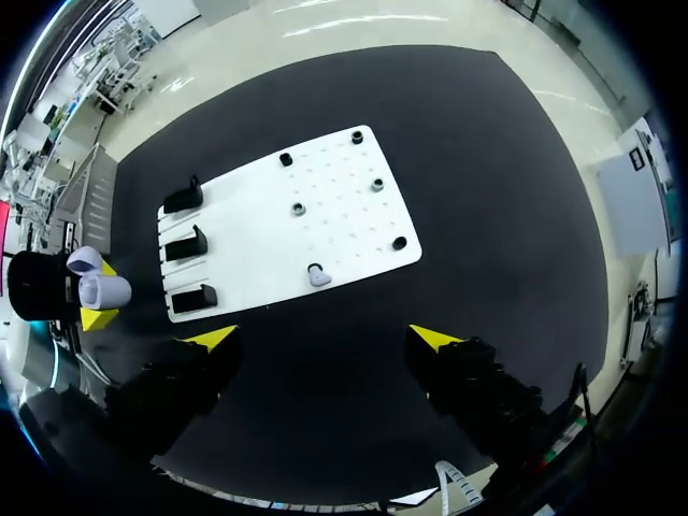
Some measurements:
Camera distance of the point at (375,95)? 9.5 in
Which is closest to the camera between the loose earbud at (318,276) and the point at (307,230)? the loose earbud at (318,276)
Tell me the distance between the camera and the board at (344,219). 8.5 in
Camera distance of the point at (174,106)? 11.0 in
